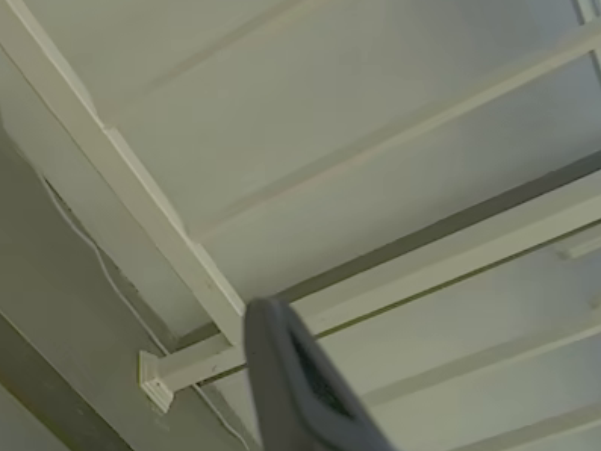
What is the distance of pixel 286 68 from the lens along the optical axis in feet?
3.441

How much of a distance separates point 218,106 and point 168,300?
0.323 m

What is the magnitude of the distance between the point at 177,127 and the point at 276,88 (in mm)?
143

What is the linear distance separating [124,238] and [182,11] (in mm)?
341

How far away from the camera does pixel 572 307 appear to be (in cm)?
122.7

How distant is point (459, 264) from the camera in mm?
1006

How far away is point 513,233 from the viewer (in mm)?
995

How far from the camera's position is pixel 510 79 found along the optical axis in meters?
0.878

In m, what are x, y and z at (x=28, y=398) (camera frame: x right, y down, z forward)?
(-0.320, 0.210, 0.844)

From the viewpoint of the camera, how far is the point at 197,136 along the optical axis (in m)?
1.082

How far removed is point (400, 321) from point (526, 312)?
17.7 cm

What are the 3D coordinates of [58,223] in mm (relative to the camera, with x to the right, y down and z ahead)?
(-335, -7, 1013)

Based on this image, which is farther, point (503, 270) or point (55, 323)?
point (503, 270)

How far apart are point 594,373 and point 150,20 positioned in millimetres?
817

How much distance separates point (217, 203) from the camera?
1156mm

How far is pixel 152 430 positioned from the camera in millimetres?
1000

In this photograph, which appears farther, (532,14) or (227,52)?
(532,14)

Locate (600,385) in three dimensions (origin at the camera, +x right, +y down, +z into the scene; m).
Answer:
(0.426, 0.239, 1.244)

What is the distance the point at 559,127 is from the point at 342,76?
29.5 centimetres

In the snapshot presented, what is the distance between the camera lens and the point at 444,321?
4.181 feet
